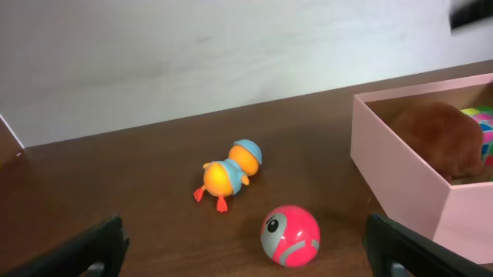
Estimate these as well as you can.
How deep is the ball located at 290,234 relative to the fingertips, in the gripper's pointing direction? [centimeters] Answer in JSON. Answer: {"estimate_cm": 9.3}
how much do we shift the wrist sideways to center the fingers on the orange-and-blue duck toy located at 226,173
[centimeters] Answer in JSON. Positive means right. Answer: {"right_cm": -2.8}
how far r the fingers from the multicoloured cube located at 480,114
[centimeters] Answer in JSON. Answer: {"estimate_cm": 38.0}
The ball located at 290,234 sideways from the fingers: how far? [centimeters] Answer in JSON. Count right as positive. Answer: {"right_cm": 3.9}
To get the ball located at 290,234 straight ahead of the gripper, up or down in its camera view? Answer in JSON. Answer: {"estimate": "down"}
